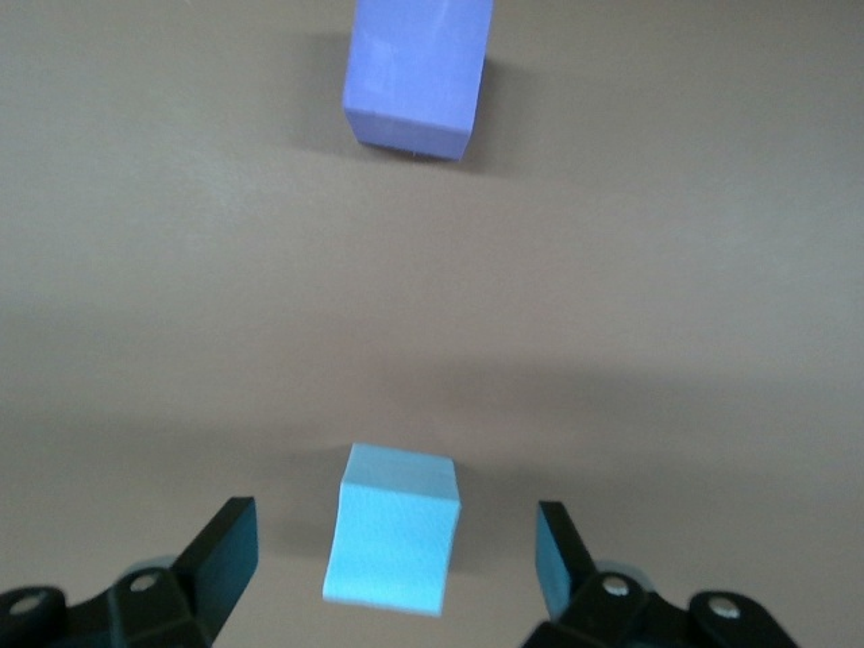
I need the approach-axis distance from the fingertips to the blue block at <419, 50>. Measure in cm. 9.0 cm
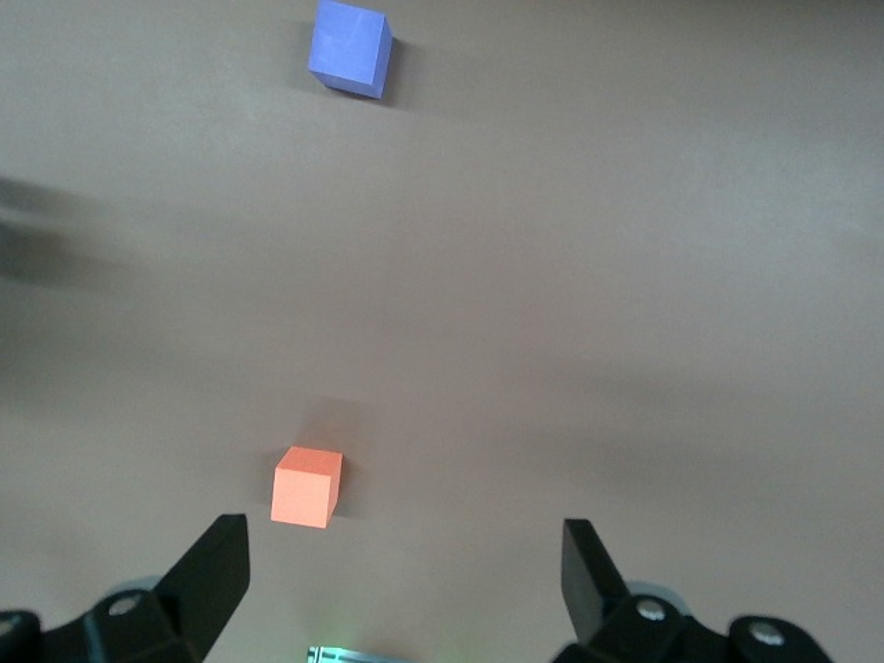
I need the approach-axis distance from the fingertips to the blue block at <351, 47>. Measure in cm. 34.6 cm
